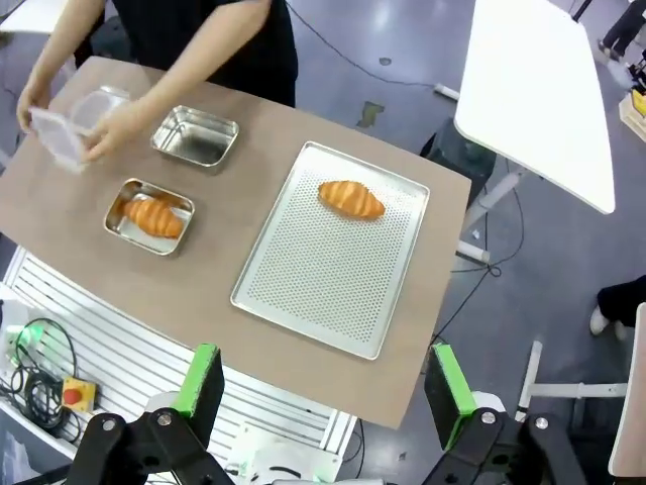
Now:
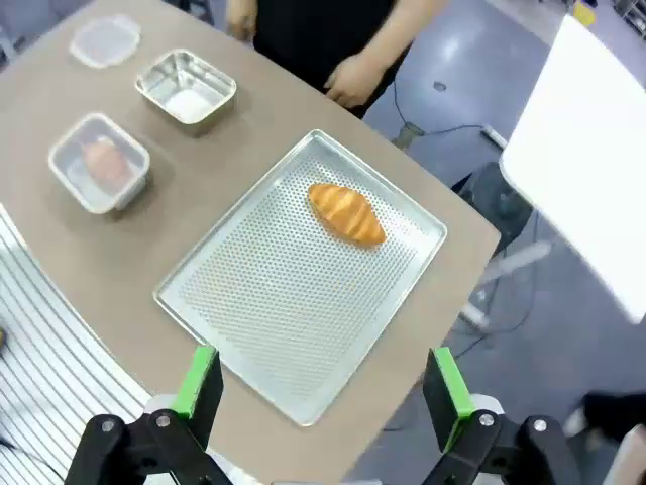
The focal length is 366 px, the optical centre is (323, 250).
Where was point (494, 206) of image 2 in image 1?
[462, 155]
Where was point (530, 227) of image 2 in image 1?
[500, 162]
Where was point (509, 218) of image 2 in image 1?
[478, 162]
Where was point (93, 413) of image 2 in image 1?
hidden
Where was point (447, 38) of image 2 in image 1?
[379, 13]
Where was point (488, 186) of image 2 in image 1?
[452, 141]
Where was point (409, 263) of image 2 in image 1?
[408, 222]
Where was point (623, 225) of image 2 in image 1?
[573, 142]
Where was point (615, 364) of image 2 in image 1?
[615, 261]
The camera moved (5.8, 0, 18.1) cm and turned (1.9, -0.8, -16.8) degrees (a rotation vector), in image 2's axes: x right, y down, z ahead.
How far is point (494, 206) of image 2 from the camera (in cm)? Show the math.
Same point in image 1: (462, 155)
Lens distortion: too large to triangulate
Depth ≈ 123.5 cm
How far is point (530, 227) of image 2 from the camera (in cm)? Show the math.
Same point in image 1: (500, 162)
Lens distortion: too large to triangulate
Depth ≈ 172.0 cm
